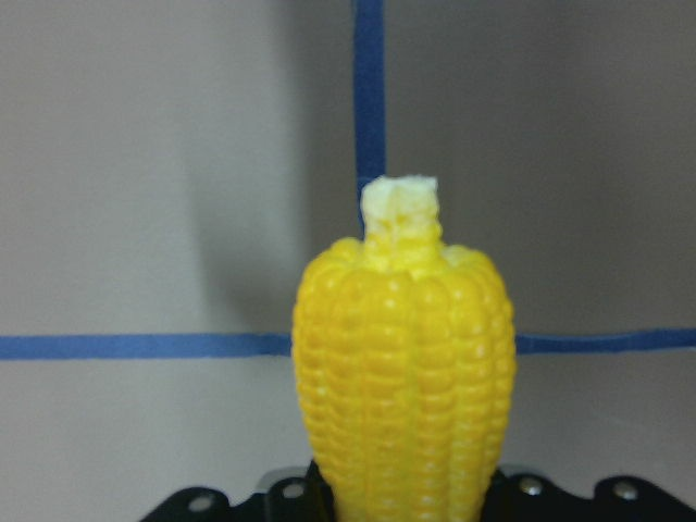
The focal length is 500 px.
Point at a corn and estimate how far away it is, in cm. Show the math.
Position in the image: (405, 334)
Opposite edges: (293, 349), (513, 349)
Apparent size = 513 - 293 = 220 px
Actual size: about 4.7 cm
Distance from the camera = focal length * actual size / apparent size = 500 * 4.7 / 220 = 10.7 cm
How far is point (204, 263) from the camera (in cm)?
17.8
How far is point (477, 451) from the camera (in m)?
0.105
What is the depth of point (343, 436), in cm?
10.6
